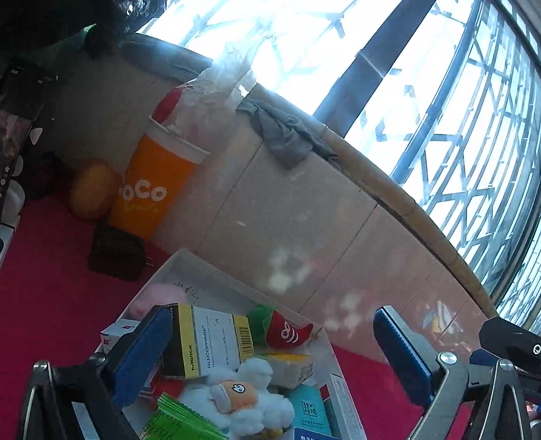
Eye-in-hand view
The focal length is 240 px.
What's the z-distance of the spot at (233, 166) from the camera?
The spot at (233, 166) sits about 0.328 metres away.
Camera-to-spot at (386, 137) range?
Somewhere near 0.506 metres.
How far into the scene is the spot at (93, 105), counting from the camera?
Looks like 0.276 metres.
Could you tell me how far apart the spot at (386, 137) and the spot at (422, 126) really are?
0.126 metres
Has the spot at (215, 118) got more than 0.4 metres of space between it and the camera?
No.
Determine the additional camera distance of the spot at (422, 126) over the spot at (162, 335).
Around 0.414 metres, I think.
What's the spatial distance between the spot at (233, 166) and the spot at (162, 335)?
About 0.268 metres apart.
